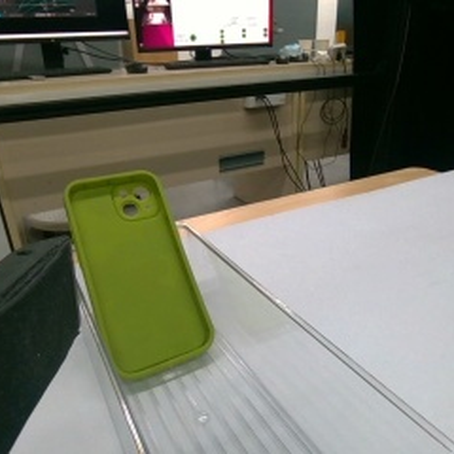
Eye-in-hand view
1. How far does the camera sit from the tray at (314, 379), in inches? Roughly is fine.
Looking through the camera, the tray at (314, 379) is about 11 inches away.
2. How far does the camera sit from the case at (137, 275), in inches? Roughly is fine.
Looking through the camera, the case at (137, 275) is about 12 inches away.
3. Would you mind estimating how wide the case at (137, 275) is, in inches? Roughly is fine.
To fit around the case at (137, 275), the fingers should spread 3 inches.
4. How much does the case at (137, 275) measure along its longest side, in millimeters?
Judging from the image, the case at (137, 275) is about 154 millimeters long.
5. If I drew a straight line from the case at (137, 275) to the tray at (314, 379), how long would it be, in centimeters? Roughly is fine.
Measured point to point, the case at (137, 275) and the tray at (314, 379) are 14 centimeters apart.
